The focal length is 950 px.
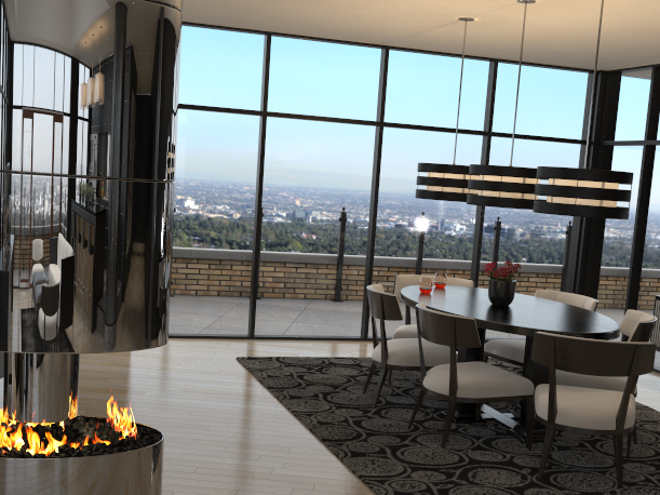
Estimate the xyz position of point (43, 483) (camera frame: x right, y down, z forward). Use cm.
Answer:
(-98, 81, 323)

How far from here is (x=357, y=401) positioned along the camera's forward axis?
6506 mm

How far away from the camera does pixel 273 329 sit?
8.82 m

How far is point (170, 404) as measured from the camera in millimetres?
6151

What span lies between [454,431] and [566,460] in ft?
2.52

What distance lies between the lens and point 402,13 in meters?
7.06

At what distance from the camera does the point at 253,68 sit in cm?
854

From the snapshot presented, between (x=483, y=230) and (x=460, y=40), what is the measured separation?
1.99 metres

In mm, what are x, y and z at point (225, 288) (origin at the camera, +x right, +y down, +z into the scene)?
(-947, 370, 8652)

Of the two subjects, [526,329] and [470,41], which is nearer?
[526,329]

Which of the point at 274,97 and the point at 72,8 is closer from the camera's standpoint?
the point at 72,8

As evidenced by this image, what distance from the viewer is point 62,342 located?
320 cm

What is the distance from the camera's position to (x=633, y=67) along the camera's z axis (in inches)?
354

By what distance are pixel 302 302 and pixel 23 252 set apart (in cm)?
579

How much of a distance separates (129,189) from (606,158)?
23.2 ft

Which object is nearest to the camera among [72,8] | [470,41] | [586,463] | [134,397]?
[72,8]

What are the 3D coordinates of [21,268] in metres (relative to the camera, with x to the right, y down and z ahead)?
(-1.01, 0.07, 3.16)

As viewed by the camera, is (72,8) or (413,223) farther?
(413,223)

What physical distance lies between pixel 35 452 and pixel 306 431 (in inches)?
102

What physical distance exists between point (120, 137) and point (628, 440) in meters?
3.59

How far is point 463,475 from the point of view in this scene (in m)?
5.00

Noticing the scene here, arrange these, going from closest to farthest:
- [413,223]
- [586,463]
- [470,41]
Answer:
1. [586,463]
2. [470,41]
3. [413,223]

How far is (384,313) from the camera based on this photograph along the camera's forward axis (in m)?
6.29
